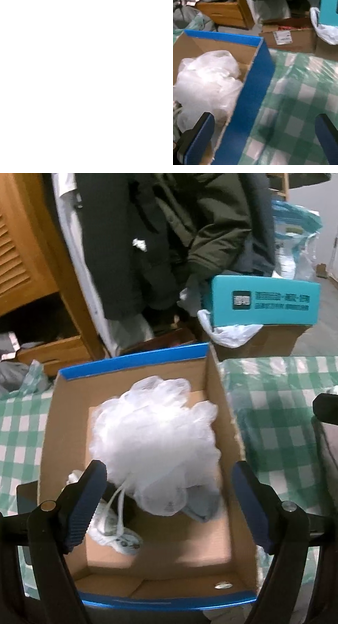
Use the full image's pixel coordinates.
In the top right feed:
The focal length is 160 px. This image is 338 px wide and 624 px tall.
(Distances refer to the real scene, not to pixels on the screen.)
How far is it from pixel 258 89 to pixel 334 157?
0.217 m

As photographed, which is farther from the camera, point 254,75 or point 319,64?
point 319,64

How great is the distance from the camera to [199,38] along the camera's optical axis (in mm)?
351

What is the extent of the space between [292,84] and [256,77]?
0.086m

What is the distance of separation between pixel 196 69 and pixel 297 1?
2.356ft

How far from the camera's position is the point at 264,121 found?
30.2 cm

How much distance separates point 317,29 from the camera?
44.2 centimetres

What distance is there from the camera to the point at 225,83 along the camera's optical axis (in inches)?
10.01

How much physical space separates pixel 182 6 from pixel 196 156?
1.058 metres

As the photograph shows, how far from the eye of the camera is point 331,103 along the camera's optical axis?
28.5 cm

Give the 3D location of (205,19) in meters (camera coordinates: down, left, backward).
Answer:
(-0.397, 0.329, -0.911)

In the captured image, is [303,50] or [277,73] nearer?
[277,73]

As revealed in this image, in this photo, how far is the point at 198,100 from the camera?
24.3 centimetres

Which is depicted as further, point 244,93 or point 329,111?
point 329,111

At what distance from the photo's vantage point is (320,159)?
0.250 meters

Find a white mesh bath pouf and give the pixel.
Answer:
(205, 83)

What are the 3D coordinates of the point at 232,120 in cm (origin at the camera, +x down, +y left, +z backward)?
(5.4, 3.3, -21.6)

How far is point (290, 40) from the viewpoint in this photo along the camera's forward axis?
0.692m
